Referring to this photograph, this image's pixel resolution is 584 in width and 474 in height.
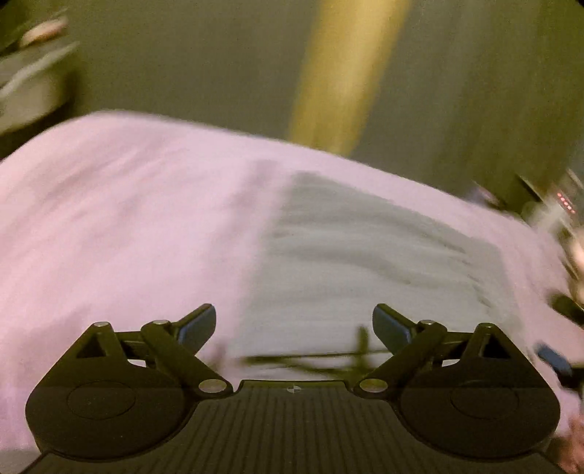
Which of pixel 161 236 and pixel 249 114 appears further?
pixel 249 114

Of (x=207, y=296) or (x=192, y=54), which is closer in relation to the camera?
(x=207, y=296)

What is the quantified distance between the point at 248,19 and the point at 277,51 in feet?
0.587

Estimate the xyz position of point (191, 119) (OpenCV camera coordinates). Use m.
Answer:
(-0.441, -0.526, 1.029)

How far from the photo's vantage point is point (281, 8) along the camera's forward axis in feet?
2.392

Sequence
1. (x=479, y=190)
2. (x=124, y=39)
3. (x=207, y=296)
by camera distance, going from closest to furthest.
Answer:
1. (x=207, y=296)
2. (x=124, y=39)
3. (x=479, y=190)

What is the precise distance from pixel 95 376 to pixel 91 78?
1.469 metres

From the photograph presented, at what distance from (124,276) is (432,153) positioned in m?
1.269

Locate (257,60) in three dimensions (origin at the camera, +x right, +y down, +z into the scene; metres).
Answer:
(-0.139, -0.695, 0.873)

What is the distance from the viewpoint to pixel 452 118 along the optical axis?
3.227 feet

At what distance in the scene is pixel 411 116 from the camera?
3.305 feet

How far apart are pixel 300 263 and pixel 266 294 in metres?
0.054

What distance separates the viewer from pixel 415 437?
0.143 ft

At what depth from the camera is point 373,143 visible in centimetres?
110.8

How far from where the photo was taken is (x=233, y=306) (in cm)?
22.9

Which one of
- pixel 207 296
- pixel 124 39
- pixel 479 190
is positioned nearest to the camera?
pixel 207 296

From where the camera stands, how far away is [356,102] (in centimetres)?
98.8

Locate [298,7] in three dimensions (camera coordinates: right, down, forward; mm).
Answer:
(14, -860, 725)

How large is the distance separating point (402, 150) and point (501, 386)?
1.234 metres

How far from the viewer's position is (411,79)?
0.904m

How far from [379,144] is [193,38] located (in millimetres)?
904

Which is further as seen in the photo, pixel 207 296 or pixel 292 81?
pixel 292 81

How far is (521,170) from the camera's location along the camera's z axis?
1062mm
